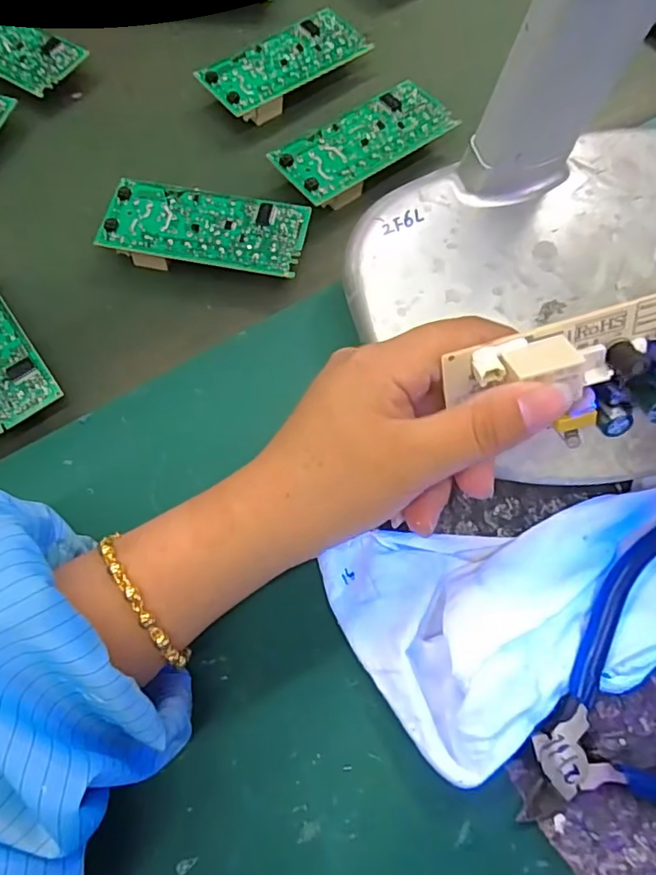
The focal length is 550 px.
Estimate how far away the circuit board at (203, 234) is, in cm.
30.6
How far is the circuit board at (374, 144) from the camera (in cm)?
32.8
